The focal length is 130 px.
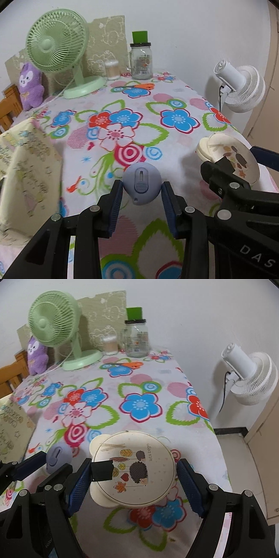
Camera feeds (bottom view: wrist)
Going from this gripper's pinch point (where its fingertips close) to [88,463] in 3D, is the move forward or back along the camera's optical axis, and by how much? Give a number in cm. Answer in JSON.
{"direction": "back", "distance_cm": 2.6}

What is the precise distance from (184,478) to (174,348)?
59.4 cm

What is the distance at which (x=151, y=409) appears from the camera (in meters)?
0.243

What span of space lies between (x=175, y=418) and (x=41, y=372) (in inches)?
23.81

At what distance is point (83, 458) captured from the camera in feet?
0.579

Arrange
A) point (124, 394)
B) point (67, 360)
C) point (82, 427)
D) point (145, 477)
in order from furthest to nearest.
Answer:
point (67, 360), point (124, 394), point (82, 427), point (145, 477)

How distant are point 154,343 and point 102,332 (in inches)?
9.30

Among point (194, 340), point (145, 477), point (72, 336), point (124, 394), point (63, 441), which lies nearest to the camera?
point (145, 477)

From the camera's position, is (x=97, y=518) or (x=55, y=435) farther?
(x=55, y=435)

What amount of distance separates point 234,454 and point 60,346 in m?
1.451

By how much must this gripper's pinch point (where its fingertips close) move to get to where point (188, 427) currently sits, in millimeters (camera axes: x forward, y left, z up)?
(83, -85, 29)

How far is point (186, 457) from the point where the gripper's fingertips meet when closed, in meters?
0.084

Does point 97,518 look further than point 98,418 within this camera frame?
No

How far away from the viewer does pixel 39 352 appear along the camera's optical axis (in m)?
0.414

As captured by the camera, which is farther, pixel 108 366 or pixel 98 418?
pixel 108 366

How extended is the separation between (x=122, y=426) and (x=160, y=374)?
0.636 feet

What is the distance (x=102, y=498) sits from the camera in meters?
0.086

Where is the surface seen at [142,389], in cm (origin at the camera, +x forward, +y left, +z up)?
(29.0, -0.6, 6.4)

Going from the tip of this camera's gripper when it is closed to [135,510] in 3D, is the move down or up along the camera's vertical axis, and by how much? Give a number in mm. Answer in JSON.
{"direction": "down", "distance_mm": 63}

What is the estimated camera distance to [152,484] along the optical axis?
3.78 inches

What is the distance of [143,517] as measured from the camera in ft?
0.396

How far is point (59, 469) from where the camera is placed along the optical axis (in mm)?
111

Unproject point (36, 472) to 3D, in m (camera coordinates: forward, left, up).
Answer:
(0.155, 0.171, -0.086)

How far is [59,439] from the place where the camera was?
0.662 ft

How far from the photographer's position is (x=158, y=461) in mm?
111

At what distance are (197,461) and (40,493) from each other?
0.184m

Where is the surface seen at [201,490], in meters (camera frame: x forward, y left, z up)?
(0.067, -0.039, -0.044)
